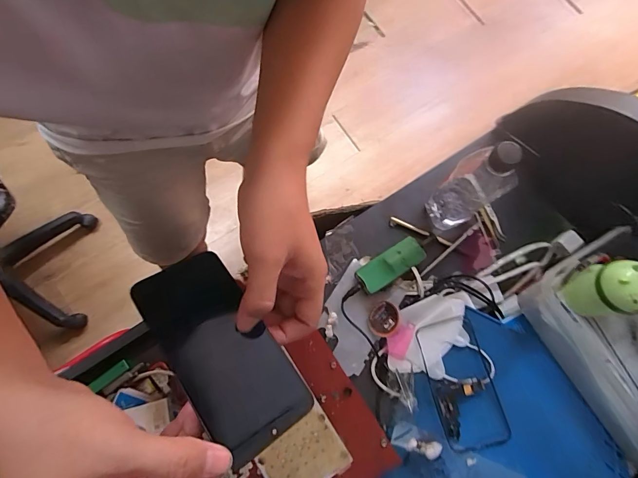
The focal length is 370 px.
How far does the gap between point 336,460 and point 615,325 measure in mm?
359

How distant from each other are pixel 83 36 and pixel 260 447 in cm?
33.0

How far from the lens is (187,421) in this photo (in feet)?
0.871

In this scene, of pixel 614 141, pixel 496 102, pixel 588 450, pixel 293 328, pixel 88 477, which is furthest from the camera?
pixel 496 102

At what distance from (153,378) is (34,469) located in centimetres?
32.1

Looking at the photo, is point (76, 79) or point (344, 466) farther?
point (344, 466)

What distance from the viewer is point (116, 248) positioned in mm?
1407

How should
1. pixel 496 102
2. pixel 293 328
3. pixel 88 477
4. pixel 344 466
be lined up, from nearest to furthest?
pixel 88 477 < pixel 293 328 < pixel 344 466 < pixel 496 102

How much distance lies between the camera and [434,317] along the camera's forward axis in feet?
1.593

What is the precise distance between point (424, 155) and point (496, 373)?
125.0cm

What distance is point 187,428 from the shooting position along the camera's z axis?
262 millimetres

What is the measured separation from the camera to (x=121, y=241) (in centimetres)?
142.5

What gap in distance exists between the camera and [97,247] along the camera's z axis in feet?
4.486

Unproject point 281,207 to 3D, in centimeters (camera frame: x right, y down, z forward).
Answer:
(-2.9, -2.4, 28.3)

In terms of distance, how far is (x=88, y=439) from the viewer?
206 millimetres

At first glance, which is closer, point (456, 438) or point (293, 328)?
point (293, 328)

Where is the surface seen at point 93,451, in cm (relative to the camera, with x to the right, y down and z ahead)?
(-12.3, 11.6, 20.2)

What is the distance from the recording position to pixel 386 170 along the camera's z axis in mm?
1565

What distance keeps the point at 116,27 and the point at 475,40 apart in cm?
173.3

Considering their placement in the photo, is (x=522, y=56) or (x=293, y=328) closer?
(x=293, y=328)

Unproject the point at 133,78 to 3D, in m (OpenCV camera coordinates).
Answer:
(-0.176, -0.153, 0.352)

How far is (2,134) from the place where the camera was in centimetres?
131.4

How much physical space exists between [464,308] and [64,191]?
1.526 metres
